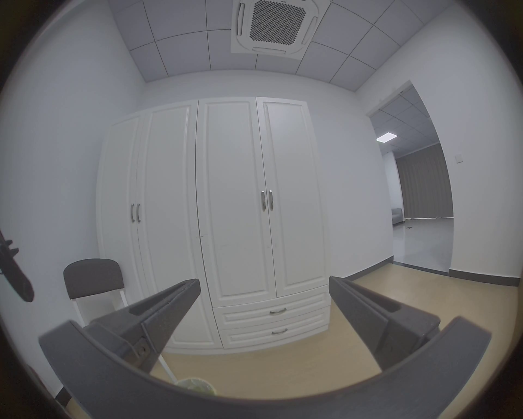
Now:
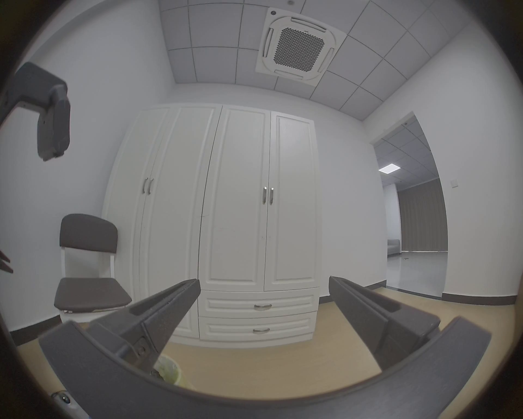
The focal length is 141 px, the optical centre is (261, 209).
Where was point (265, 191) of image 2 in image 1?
[263, 195]
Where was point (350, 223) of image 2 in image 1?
[354, 204]
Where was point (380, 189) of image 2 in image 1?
[380, 160]
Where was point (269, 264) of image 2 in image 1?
[279, 271]
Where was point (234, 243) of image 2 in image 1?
[239, 258]
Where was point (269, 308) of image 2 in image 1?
[284, 311]
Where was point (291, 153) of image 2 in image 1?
[286, 146]
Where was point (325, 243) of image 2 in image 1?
[331, 230]
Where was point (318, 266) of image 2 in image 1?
[328, 263]
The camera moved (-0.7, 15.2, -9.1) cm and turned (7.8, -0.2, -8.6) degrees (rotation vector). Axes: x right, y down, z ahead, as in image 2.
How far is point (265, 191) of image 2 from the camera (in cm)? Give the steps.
Match in image 1: (263, 195)
Lens distortion: small
Without the rotation = (263, 195) rotated by (-7.8, 0.2, 8.6) degrees = (264, 215)
Shift in y = 215 - 191 = 24 px
Pixels from centre = 215 - 209 = 6 px
Depth = (focal length · move down - pixels from centre · move ahead) / shift = (141 · 15.2 - 6 · (-9.1)) / 24 = (2143.2 - (-54.6)) / 24 = 2197.8 / 24 = 91.6 cm
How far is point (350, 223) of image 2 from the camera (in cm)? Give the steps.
Match in image 1: (354, 204)
Lens distortion: too large to triangulate
Estimated depth ≈ 161.9 cm
